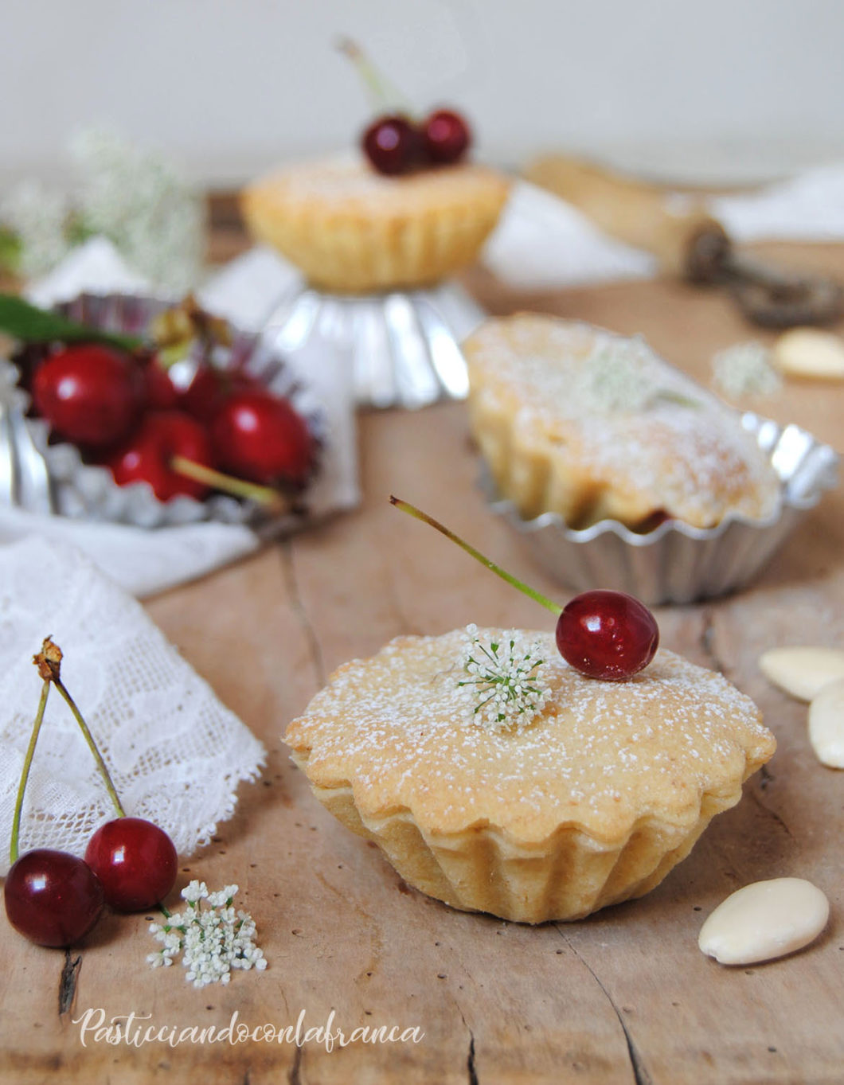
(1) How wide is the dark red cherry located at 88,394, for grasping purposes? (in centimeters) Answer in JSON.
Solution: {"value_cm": 2.4}
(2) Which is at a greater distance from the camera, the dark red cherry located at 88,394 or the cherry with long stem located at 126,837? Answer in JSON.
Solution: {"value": "dark red cherry"}
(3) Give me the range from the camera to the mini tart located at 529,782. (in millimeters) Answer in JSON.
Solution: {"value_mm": 301}
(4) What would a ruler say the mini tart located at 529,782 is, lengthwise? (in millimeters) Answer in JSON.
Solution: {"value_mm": 82}
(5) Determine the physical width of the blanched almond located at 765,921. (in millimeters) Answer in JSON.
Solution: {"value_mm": 13}
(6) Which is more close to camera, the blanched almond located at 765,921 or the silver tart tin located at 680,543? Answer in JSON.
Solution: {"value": "blanched almond"}
